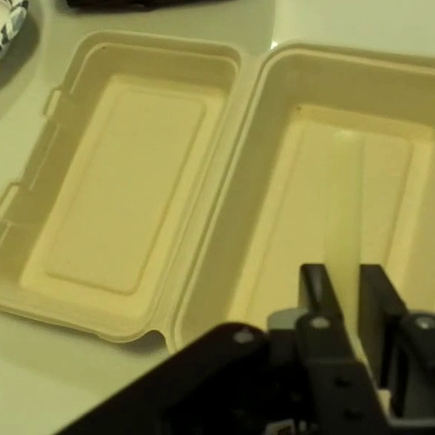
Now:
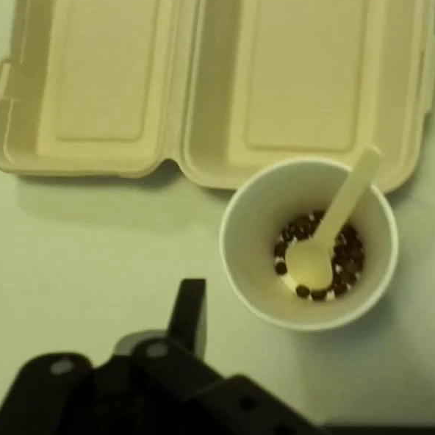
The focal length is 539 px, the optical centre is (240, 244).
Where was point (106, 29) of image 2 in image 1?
[127, 173]
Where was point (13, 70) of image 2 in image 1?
[20, 194]
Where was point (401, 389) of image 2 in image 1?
out of view
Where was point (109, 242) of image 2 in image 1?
[69, 402]
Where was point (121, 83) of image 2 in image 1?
[128, 230]
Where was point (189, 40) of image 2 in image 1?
[209, 207]
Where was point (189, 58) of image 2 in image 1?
[204, 226]
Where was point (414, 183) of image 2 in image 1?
hidden
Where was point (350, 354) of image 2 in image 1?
out of view
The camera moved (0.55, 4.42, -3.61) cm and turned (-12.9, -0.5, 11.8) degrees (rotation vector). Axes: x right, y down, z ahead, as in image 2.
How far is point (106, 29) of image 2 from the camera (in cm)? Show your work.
Same point in image 1: (127, 173)
Lens distortion: small
Corrected for the turn = (127, 173) rotated by (12.9, 0.5, -11.8) degrees = (101, 71)
Disparity in y = 71 - 29 = 42 px
Pixels from centre = 71 - 244 = -173 px
Depth = (focal length × move down - pixels from centre × move ahead) / disparity = (539 × 4.42 - (-173) × (-3.61)) / 42 = (2382.38 - 624.53) / 42 = 1757.85 / 42 = 41.9 cm
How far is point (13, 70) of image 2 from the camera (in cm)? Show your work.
Same point in image 1: (20, 194)
Lens distortion: small
Corrected for the turn = (20, 194) rotated by (12.9, 0.5, -11.8) degrees = (-1, 117)
Disparity in y = 117 - 70 = 47 px
Pixels from centre = 117 - 244 = -127 px
Depth = (focal length × move down - pixels from centre × move ahead) / disparity = (539 × 4.42 - (-127) × (-3.61)) / 47 = (2382.38 - 458.47) / 47 = 1923.91 / 47 = 40.9 cm
